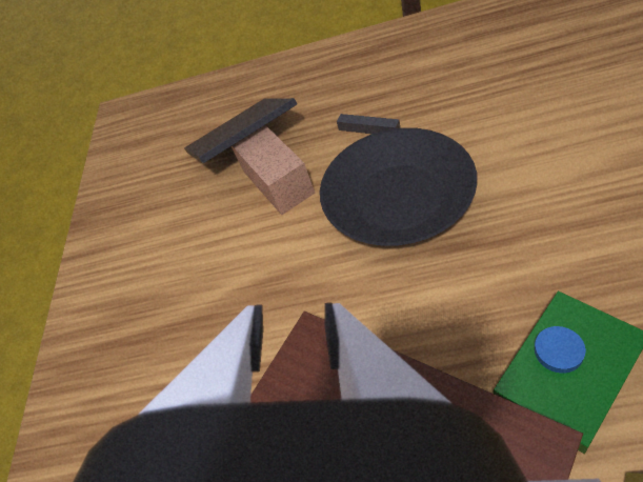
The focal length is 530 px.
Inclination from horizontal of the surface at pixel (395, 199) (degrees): 0 degrees
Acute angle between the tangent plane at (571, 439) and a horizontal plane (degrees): 0 degrees
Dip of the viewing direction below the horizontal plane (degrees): 51 degrees
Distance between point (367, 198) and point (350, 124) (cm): 10.1cm
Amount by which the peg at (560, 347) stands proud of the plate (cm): 0.7cm
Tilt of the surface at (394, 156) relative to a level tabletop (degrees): 32 degrees
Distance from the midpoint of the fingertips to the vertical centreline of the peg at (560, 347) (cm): 14.8cm
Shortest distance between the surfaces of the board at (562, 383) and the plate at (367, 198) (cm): 9.4cm
